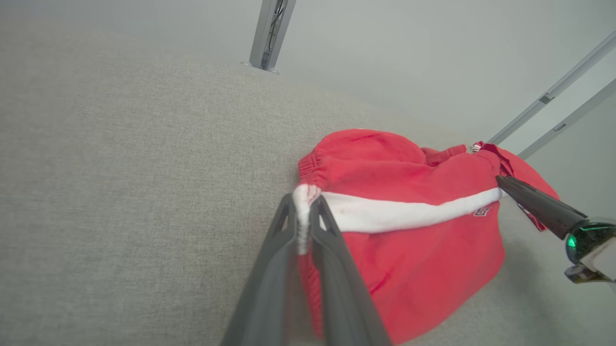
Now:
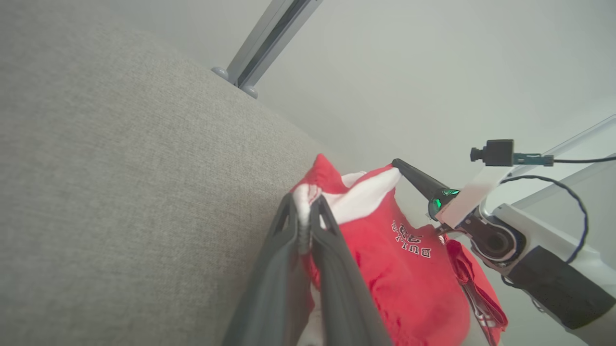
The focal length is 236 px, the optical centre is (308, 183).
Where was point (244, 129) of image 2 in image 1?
[258, 88]
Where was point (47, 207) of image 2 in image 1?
[164, 132]
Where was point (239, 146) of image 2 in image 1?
[255, 97]
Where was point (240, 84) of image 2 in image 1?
[265, 68]
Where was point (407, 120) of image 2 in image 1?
[430, 46]
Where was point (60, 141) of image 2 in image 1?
[160, 107]
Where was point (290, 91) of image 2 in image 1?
[307, 58]
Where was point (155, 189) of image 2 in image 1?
[208, 122]
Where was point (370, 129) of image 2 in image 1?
[394, 68]
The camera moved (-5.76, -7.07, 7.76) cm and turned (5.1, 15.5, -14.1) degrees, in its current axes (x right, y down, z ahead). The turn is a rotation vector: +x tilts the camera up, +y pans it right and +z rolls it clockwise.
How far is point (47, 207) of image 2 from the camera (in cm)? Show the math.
In image 1: (164, 132)
Lens distortion: too large to triangulate
Depth: about 8.3 cm
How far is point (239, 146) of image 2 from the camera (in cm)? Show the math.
In image 1: (255, 97)
Lens distortion: small
With the camera's turn undone = (255, 97) rotated by (-5.1, -15.5, 14.1) degrees = (208, 95)
Parallax in y = 95 - 146 = -51 px
Pixels from centre = 95 - 183 = -88 px
Depth = (focal length * move down - pixels from centre * move ahead) / parallax = (236 * (-7.07) - (-88) * 7.76) / (-51) = (-1668.52 - (-682.88)) / (-51) = -985.64 / (-51) = 19.3 cm
